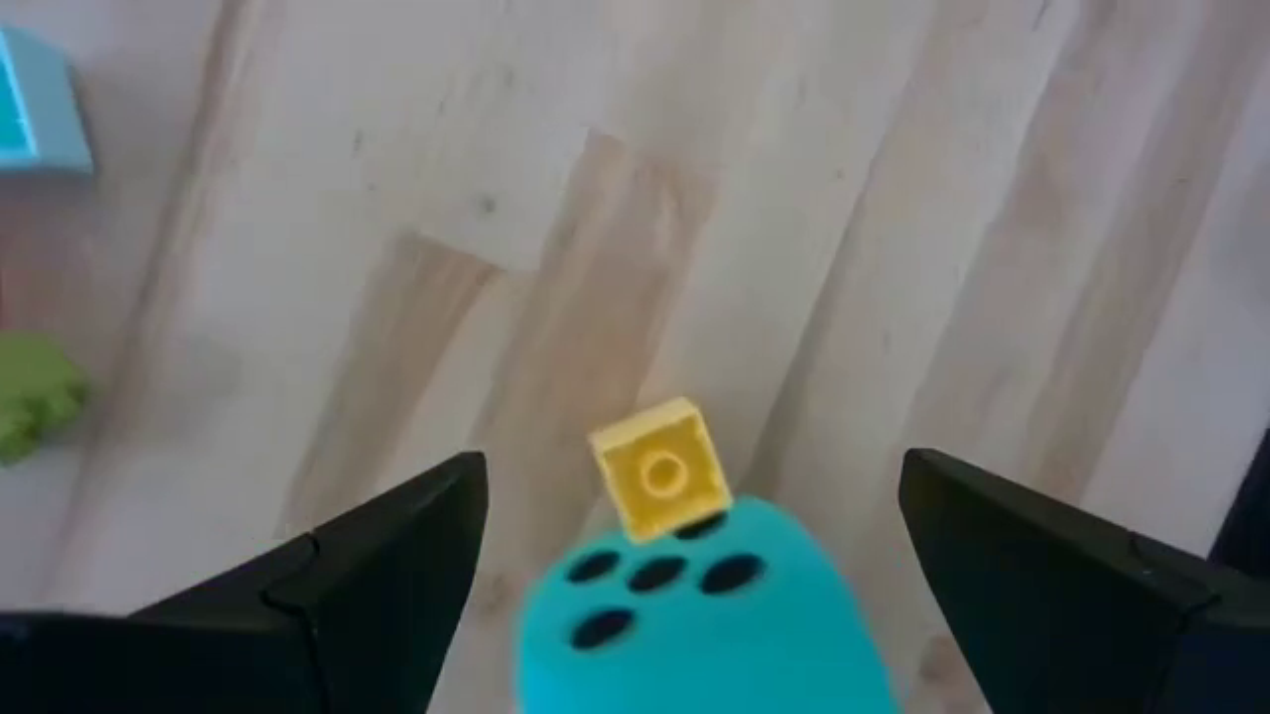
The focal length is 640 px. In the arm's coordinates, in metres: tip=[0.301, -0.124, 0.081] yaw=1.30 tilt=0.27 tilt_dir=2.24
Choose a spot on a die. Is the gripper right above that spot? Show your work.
Die: pixel (683, 625)
Where the gripper would land: (624, 385)
Gap right in the image ≈ 0.004 m
Gap up in the image ≈ -0.045 m
Image right, in the arm's axes = (cos(yaw), sin(yaw)) = (cos(1.30), sin(1.30)) = (0.267, 0.964)
Image up, in the arm's axes = (-sin(yaw), cos(yaw)) = (-0.964, 0.267)
Move = gap right × image right + gap up × image up = 0.004 × (0.267, 0.964) + (-0.045) × (-0.964, 0.267) = (0.044, -0.008) m
Target = tip + move = (0.301, -0.124) + (0.044, -0.008) = (0.345, -0.132) m
Distance to move = √(0.044² + (-0.008)²) = 0.045 m
Lined up (within 0.02 m)? 0.045 ≥ 0.02, so no
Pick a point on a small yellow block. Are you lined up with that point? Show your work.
Small yellow block: pixel (659, 471)
Where the gripper would land: (624, 385)
Gap right in the image ≈ 0.007 m
Gap up in the image ≈ -0.021 m
Image right, in the arm's axes = (cos(yaw), sin(yaw)) = (cos(1.30), sin(1.30)) = (0.267, 0.964)
Image up, in the arm's axes = (-sin(yaw), cos(yaw)) = (-0.964, 0.267)
Move = gap right × image right + gap up × image up = 0.007 × (0.267, 0.964) + (-0.021) × (-0.964, 0.267) = (0.022, 0.001) m
Target = tip + move = (0.301, -0.124) + (0.022, 0.001) = (0.323, -0.123) m
Distance to move = √(0.022² + 0.001²) = 0.022 m
Lined up (within 0.02 m)? 0.022 ≥ 0.02, so no
